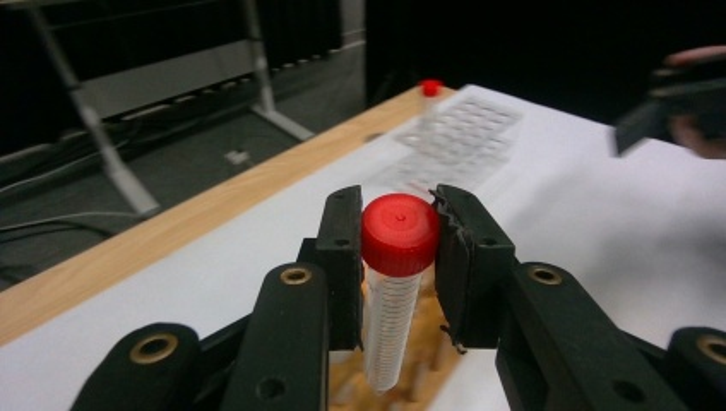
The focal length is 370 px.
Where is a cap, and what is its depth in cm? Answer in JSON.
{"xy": [399, 225], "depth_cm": 9.5}
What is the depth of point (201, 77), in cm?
167.4
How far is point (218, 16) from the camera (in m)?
1.813
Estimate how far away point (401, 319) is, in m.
0.121
